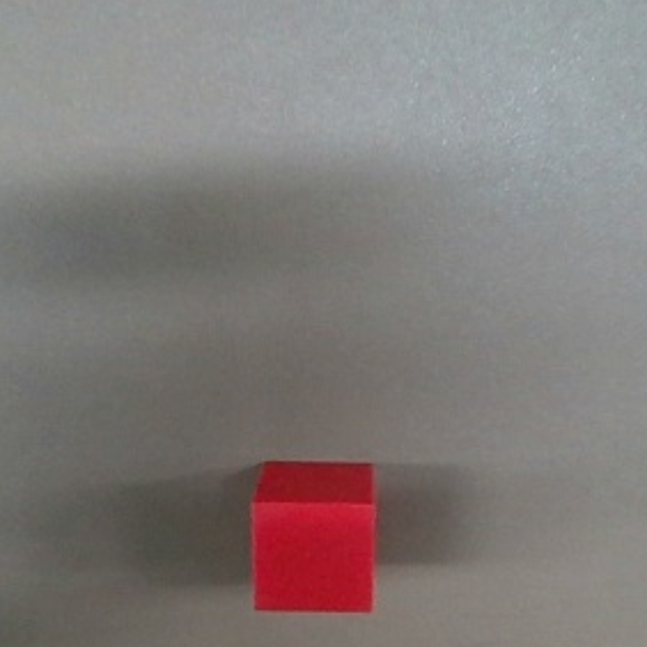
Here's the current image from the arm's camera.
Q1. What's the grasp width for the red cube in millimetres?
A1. 35 millimeters

